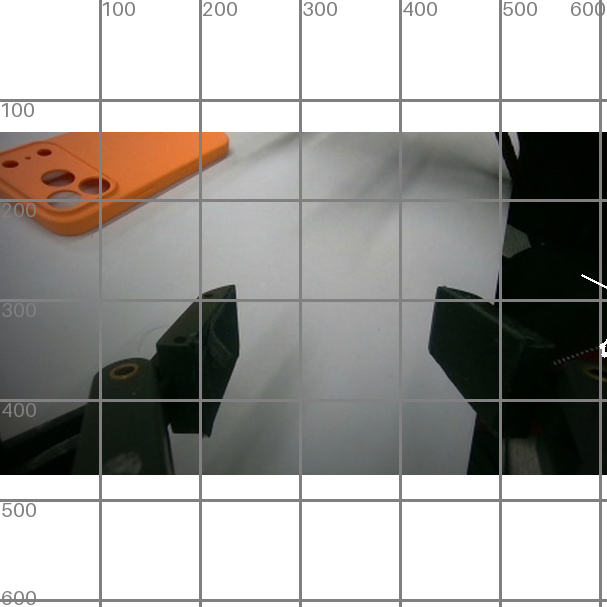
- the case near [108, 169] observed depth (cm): 20
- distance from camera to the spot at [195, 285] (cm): 18
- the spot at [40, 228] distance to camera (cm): 18
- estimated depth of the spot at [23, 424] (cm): 12
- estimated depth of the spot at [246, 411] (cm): 15
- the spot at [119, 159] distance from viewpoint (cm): 21
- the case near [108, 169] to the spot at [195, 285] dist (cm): 10
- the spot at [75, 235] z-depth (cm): 18
